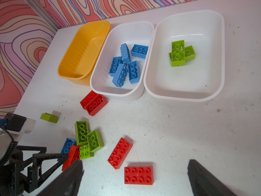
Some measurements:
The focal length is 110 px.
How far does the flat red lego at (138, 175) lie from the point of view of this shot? That's 25.3 centimeters.
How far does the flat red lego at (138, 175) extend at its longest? 6.6 centimeters or so.
